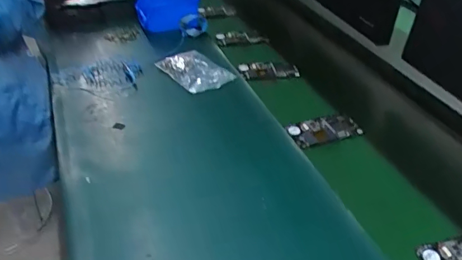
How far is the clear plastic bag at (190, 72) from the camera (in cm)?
86.3
